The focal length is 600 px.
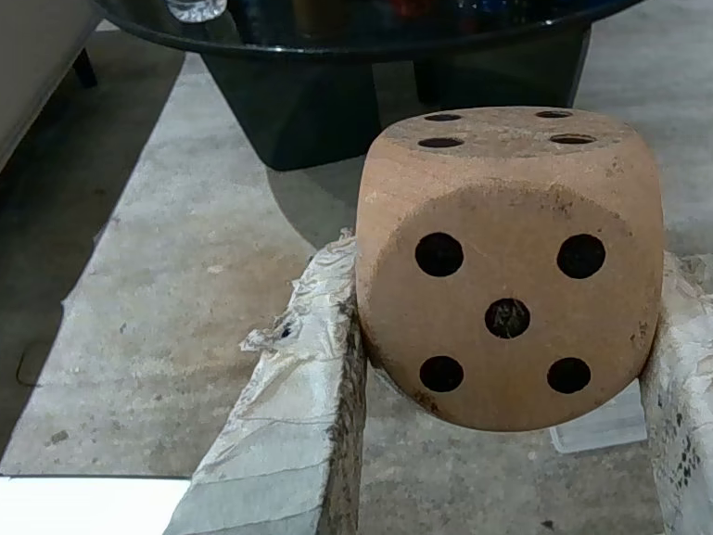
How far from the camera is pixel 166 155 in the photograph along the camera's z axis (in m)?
1.36

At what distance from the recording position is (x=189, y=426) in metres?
0.87

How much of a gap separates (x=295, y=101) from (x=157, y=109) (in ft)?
1.71

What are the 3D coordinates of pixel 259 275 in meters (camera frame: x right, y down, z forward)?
(-0.163, 0.016, 1.054)

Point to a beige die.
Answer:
(510, 268)

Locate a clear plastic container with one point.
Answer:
(599, 428)

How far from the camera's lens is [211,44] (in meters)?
0.68

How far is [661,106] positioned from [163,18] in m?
1.00

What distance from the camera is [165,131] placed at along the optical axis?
142.4 cm

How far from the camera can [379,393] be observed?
2.783ft

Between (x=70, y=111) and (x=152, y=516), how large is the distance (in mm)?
1289

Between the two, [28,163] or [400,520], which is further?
[28,163]

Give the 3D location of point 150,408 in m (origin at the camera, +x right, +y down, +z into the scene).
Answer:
(-0.295, 0.206, 0.907)

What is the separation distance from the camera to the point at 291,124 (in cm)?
115.7

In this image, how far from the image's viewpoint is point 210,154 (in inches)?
52.51

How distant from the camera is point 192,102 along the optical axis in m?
1.50

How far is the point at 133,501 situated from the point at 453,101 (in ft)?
2.77

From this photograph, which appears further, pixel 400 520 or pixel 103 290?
pixel 103 290

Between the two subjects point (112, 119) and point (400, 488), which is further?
point (112, 119)

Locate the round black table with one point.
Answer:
(372, 34)
